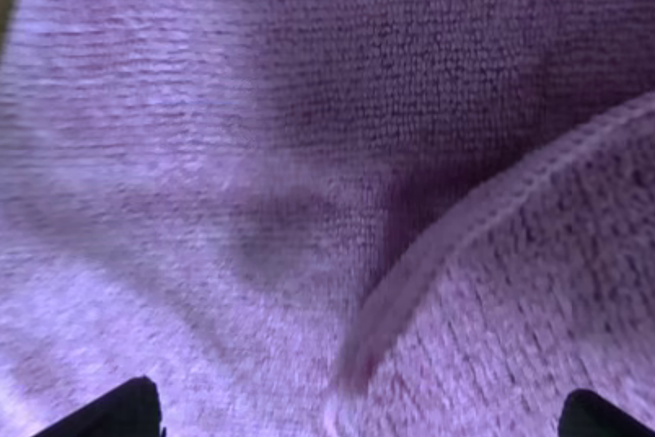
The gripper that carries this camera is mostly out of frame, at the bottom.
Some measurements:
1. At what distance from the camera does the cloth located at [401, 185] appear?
Around 11.3 centimetres
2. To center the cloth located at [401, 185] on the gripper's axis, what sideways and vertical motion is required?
0.9 centimetres to the right and 3.3 centimetres up
